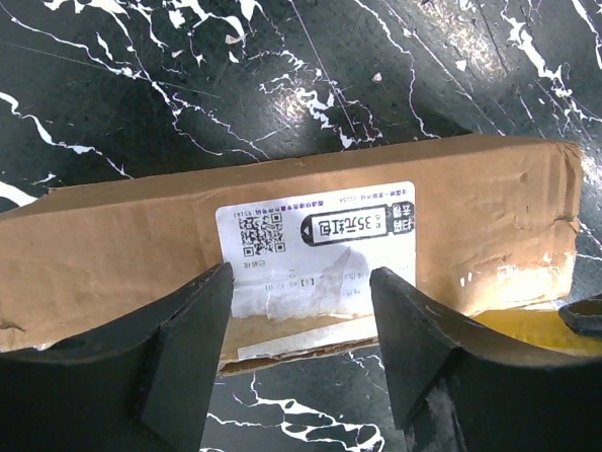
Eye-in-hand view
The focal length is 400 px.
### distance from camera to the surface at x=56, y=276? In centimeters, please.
13.9 centimeters.

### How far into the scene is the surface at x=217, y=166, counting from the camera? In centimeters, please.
It's about 20.6 centimeters away.

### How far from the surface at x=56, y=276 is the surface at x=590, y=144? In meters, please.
Roughly 0.295 meters.

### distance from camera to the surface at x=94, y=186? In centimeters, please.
Close to 18.5 centimeters.

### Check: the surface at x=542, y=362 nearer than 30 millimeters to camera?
nope

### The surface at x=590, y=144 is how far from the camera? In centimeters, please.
Depth: 24.2 centimeters.

